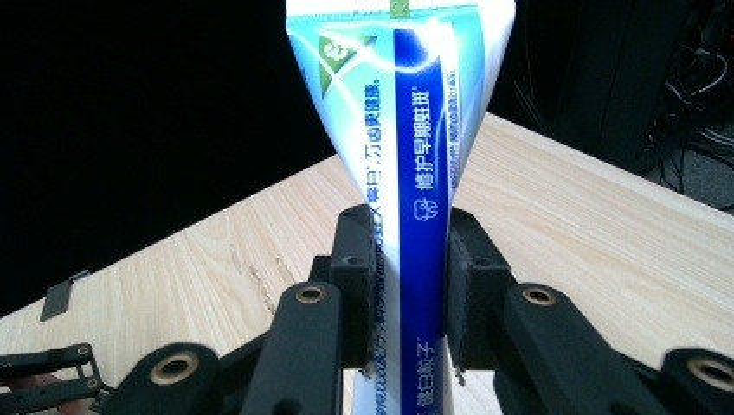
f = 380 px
Which is the more faraway one, the toothpaste tube near (416, 189) or the spot at pixel (238, 315)? Use a full sentence.
Between the toothpaste tube near (416, 189) and the spot at pixel (238, 315), the greater distance from the camera belongs to the spot at pixel (238, 315).
Please tell me the depth of the spot at pixel (676, 61) as seen from the camera. Use a full sentence.
The estimated depth of the spot at pixel (676, 61) from the camera is 98.2 cm.
dist the toothpaste tube near (416, 189) to the spot at pixel (629, 104)? Use a full sentence.
The distance from the toothpaste tube near (416, 189) to the spot at pixel (629, 104) is 127.2 cm.
